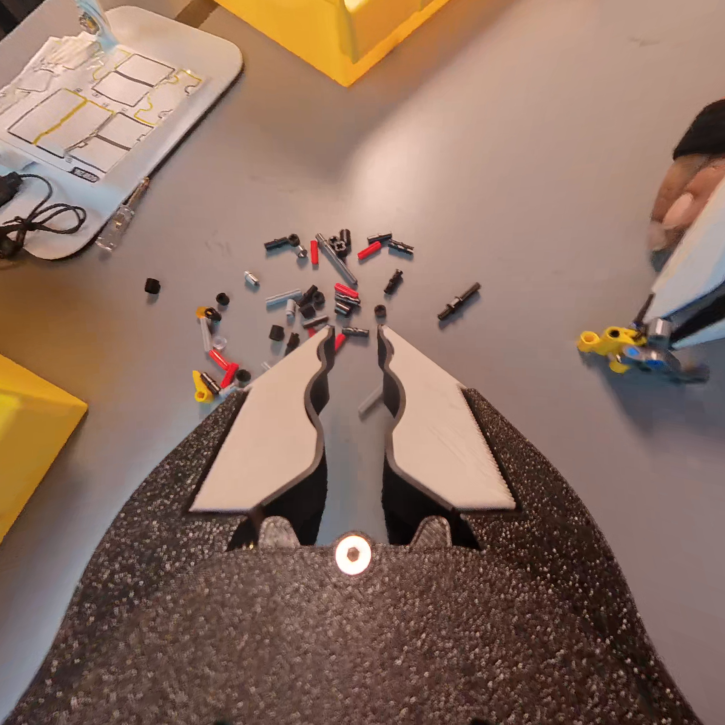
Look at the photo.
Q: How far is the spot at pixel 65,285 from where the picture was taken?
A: Estimated at 21.2 centimeters.
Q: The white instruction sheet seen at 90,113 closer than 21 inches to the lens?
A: yes
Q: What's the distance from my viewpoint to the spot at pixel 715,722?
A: Close to 12.5 centimeters.
